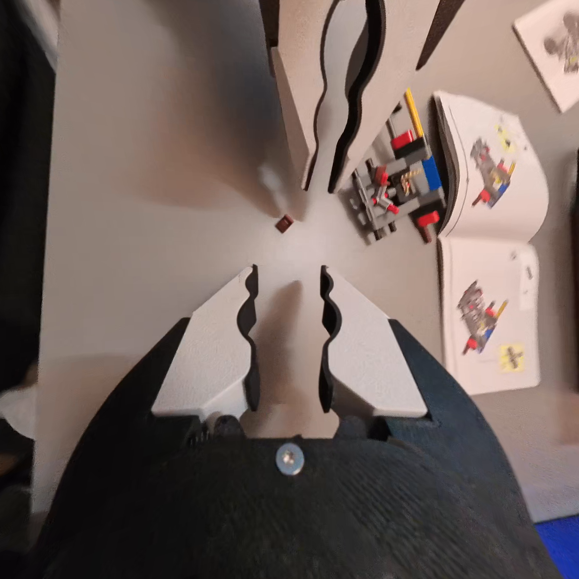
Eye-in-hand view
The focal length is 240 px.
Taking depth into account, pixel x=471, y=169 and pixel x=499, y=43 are 6.7 inches apart.
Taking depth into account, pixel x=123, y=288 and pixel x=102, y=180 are 2.7 inches apart.
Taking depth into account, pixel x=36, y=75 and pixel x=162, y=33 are 3.3 inches apart.
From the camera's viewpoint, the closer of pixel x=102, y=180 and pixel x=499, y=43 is pixel x=102, y=180.
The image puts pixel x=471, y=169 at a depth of 7.7 inches.
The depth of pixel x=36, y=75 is 5.9 inches.
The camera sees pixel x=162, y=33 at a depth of 6.5 inches.
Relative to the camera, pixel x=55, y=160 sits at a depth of 5.7 inches.
